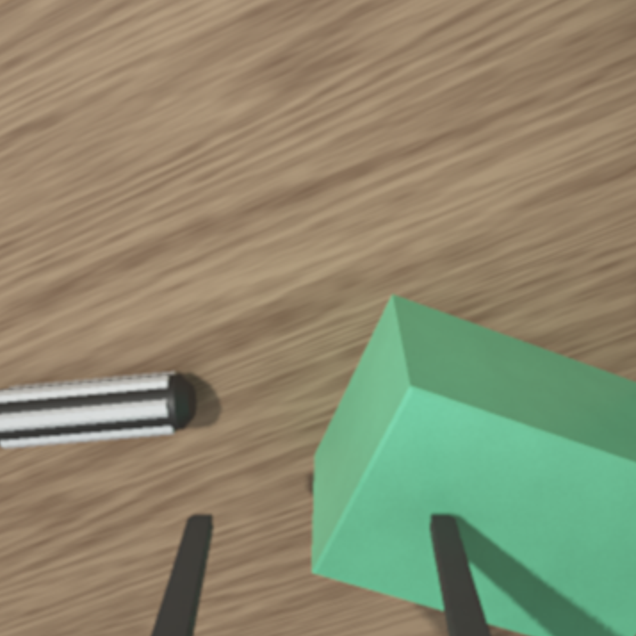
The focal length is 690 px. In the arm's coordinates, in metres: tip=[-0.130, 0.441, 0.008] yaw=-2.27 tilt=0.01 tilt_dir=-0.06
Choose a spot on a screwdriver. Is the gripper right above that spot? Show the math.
Screwdriver: pixel (45, 414)
Going straight down, the gripper lands at: (322, 403)
Gap right in the picture ≈ -0.075 m
Gap up in the picture ≈ 0.006 m
Picture right, in the arm's axes = (cos(yaw), sin(yaw)) = (cos(-2.27), sin(-2.27)) = (-0.644, -0.765)
Picture up, in the arm's axes = (-sin(yaw), cos(yaw)) = (0.765, -0.644)
Move = gap right · picture right + gap up · picture up = -0.075 · (-0.644, -0.765) + 0.006 · (0.765, -0.644) = (0.053, 0.054) m
Goal = tip + move = (-0.130, 0.441) + (0.053, 0.054) = (-0.077, 0.495) m
Distance to move = √(0.053² + 0.054²) = 0.076 m
Lined up (within 0.02 m)? 0.076 ≥ 0.02, so no
